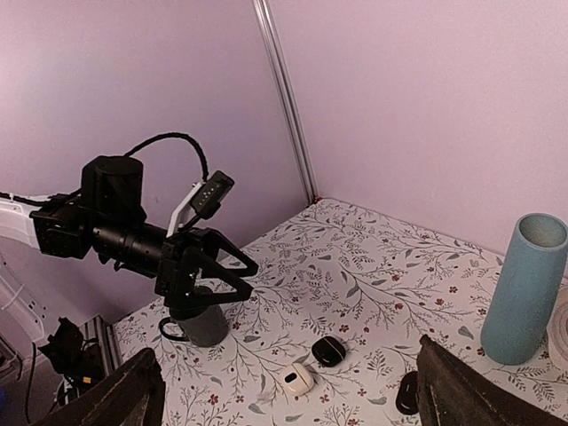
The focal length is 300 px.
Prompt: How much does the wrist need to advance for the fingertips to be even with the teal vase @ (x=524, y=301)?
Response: 0.130 meters

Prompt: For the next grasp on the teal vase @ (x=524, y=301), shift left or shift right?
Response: right

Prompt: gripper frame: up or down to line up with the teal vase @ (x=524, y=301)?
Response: down

